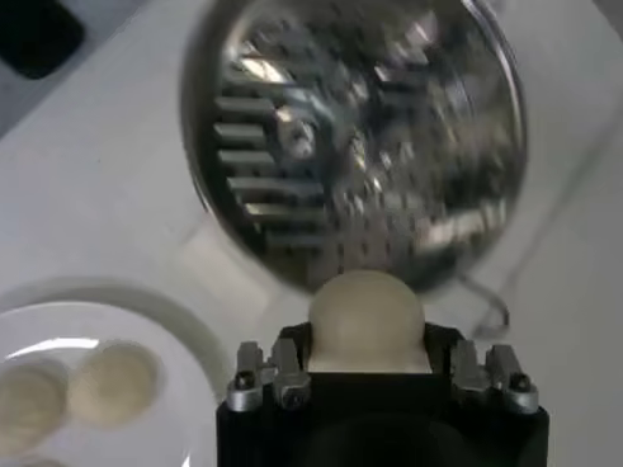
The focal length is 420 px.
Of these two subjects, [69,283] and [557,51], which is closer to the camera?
[69,283]

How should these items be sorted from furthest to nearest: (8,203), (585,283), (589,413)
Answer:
(585,283), (589,413), (8,203)

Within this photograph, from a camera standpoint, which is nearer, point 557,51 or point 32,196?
point 32,196

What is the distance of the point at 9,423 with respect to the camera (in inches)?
18.14

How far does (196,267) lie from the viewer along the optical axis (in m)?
0.499

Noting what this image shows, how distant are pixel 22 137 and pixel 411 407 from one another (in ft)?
1.628

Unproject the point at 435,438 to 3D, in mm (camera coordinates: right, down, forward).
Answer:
(38, 63, 124)

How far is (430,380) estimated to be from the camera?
15.4 centimetres

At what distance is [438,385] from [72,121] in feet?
1.578

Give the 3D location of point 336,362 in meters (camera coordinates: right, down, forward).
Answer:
(0.014, 0.068, 0.219)

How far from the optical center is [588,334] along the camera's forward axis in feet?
1.767

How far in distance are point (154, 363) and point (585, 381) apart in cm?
54.6

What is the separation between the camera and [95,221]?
0.479 metres

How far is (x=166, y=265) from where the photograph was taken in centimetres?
49.3

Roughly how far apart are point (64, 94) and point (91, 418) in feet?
1.164

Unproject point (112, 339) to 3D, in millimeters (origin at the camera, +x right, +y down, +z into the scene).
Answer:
(-215, 115, 470)

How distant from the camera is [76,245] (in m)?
0.476

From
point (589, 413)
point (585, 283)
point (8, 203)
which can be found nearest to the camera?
point (8, 203)

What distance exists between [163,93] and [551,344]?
0.604 metres

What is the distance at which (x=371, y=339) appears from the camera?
0.712ft

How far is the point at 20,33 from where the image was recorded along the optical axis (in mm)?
885

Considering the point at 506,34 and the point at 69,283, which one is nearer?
the point at 69,283

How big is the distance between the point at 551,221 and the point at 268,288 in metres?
0.435
